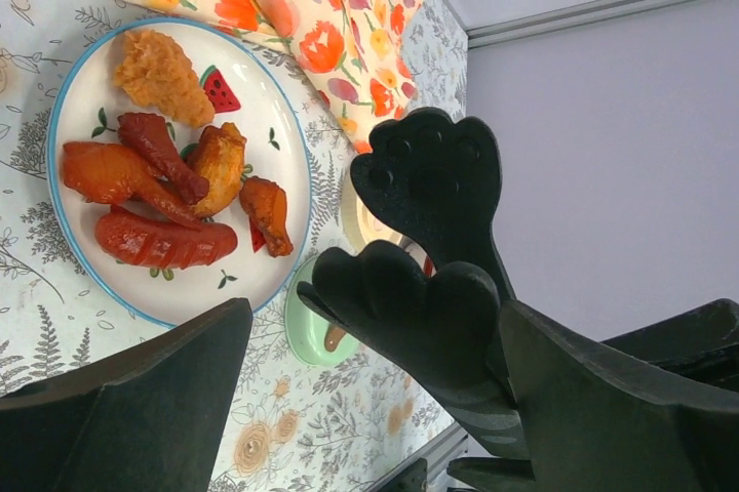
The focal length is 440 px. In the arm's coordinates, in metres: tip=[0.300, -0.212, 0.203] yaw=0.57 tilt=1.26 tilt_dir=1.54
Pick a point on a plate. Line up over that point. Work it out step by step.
Plate: pixel (166, 296)
Where the gripper would land: (73, 288)
Error right in the picture ≈ 0.051 m
Error up in the picture ≈ -0.008 m
Picture right, in the arm's axes = (cos(yaw), sin(yaw)) = (cos(0.57), sin(0.57)) = (0.842, 0.540)
Picture up, in the arm's axes = (-sin(yaw), cos(yaw)) = (-0.540, 0.842)
Move = error right × picture right + error up × picture up = 0.051 × (0.842, 0.540) + (-0.008) × (-0.540, 0.842) = (0.047, 0.021) m
New position = tip + move = (0.300, -0.212) + (0.047, 0.021) = (0.347, -0.191) m
Distance to move = √(0.047² + 0.021²) = 0.051 m
Lined up to begin with (within 0.02 m)? 0.051 ≥ 0.02, so no
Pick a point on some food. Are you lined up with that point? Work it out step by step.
Food: pixel (154, 76)
Where the gripper would land: (73, 288)
Error right in the picture ≈ 0.019 m
Error up in the picture ≈ 0.119 m
Picture right, in the arm's axes = (cos(yaw), sin(yaw)) = (cos(0.57), sin(0.57)) = (0.842, 0.540)
Picture up, in the arm's axes = (-sin(yaw), cos(yaw)) = (-0.540, 0.842)
Move = error right × picture right + error up × picture up = 0.019 × (0.842, 0.540) + 0.119 × (-0.540, 0.842) = (-0.048, 0.110) m
New position = tip + move = (0.300, -0.212) + (-0.048, 0.110) = (0.252, -0.102) m
Distance to move = √((-0.048)² + 0.110²) = 0.120 m
Lined up (within 0.02 m)? 0.120 ≥ 0.02, so no
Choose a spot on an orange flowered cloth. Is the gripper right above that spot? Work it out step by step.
Orange flowered cloth: pixel (339, 35)
Where the gripper would land: (73, 288)
Error right in the picture ≈ 0.177 m
Error up in the picture ≈ 0.211 m
Picture right, in the arm's axes = (cos(yaw), sin(yaw)) = (cos(0.57), sin(0.57)) = (0.842, 0.540)
Picture up, in the arm's axes = (-sin(yaw), cos(yaw)) = (-0.540, 0.842)
Move = error right × picture right + error up × picture up = 0.177 × (0.842, 0.540) + 0.211 × (-0.540, 0.842) = (0.035, 0.273) m
New position = tip + move = (0.300, -0.212) + (0.035, 0.273) = (0.335, 0.061) m
Distance to move = √(0.035² + 0.273²) = 0.275 m
Lined up (within 0.02 m)? 0.275 ≥ 0.02, so no
